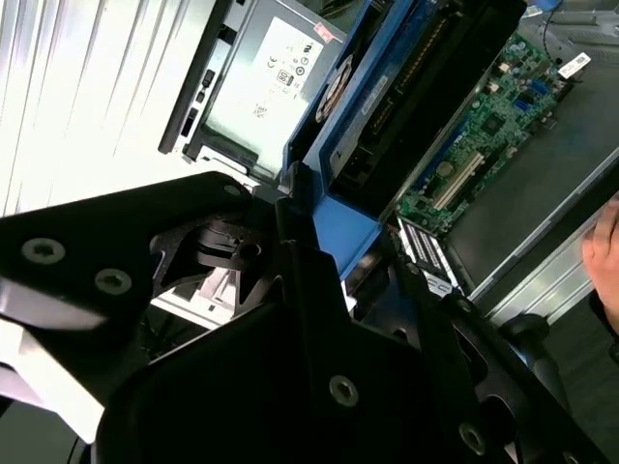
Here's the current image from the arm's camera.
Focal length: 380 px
For my depth test, please say which of the point at [118, 76] and the point at [212, 303] is the farther object.
the point at [212, 303]
From the viewpoint of this shot, is the point at [483, 103] under 9 inches away? Answer yes or no.
no
the camera and the point at [261, 174] more than 20 inches apart? Answer yes or no.
no
what's the real distance the point at [369, 357] to the point at [483, 103]
17.6 inches
What's the extra depth of the point at [458, 57] beyond the point at [52, 216]?
1.6 inches
If I'm looking through this camera, how far away is the point at [369, 357]?
3.2 inches
Distance, the point at [261, 174] to the point at [458, 57]?
9.7 inches
